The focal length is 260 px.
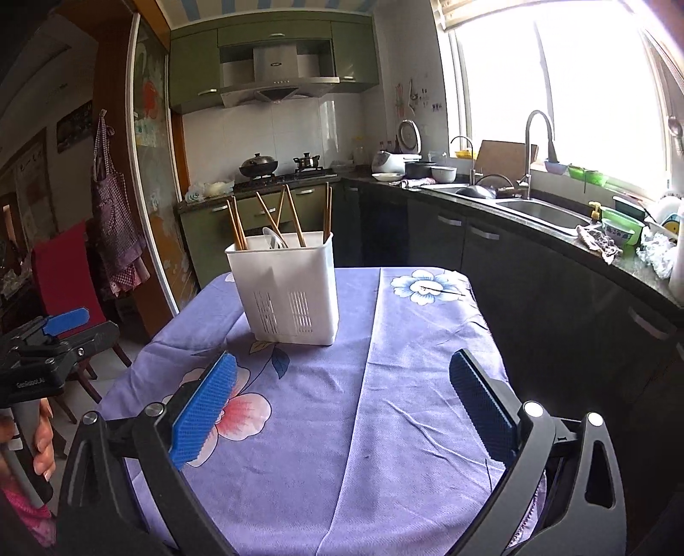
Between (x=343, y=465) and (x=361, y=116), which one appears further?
(x=361, y=116)

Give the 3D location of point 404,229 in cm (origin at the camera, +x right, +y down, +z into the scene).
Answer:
(32.7, -27.2, 129.8)

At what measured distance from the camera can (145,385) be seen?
312mm

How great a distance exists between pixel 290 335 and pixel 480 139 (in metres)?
1.726

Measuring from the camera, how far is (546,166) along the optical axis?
86.8 centimetres

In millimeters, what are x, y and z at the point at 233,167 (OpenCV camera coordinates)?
(-959, -1037, 2080)

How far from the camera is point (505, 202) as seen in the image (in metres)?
0.881

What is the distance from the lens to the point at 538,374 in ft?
2.031

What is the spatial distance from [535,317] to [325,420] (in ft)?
2.290

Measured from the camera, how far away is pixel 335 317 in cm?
38.4

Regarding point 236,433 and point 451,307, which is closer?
point 236,433

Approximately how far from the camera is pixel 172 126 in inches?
60.54

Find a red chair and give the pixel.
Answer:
[64, 274]

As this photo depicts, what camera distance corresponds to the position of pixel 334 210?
6.595ft

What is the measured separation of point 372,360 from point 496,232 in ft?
2.117

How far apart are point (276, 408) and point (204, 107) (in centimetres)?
247.4

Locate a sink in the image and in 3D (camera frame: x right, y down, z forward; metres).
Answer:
(543, 214), at (0.874, -0.292, 0.854)

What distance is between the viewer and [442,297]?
1.549 ft

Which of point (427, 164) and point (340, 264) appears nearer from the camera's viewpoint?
point (427, 164)
